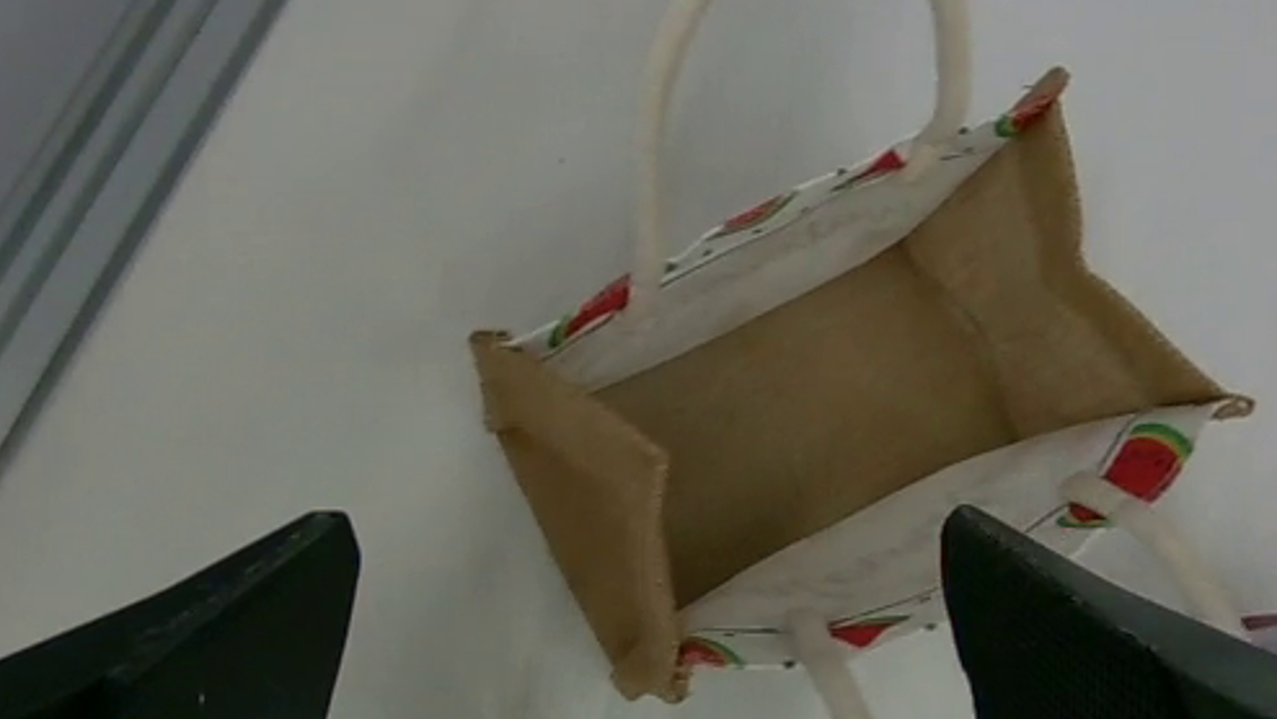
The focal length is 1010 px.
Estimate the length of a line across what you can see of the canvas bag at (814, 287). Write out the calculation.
True size ≈ 25.1 cm
Edge pixels: (508, 459), (1065, 147)
Apparent size = √((1065 − 508)² + (459 − 147)²) = 638 px
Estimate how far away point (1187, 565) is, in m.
0.31
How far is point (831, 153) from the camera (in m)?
0.50
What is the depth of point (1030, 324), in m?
0.39
